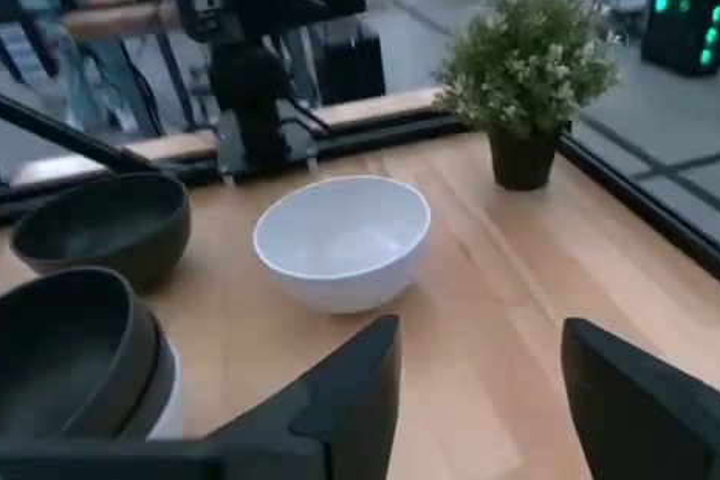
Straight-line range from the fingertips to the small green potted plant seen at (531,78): 42.3cm.
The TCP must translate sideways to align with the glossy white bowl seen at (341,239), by 9.9cm left.
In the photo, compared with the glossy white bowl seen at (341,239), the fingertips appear lower.
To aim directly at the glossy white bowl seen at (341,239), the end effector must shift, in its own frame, down.
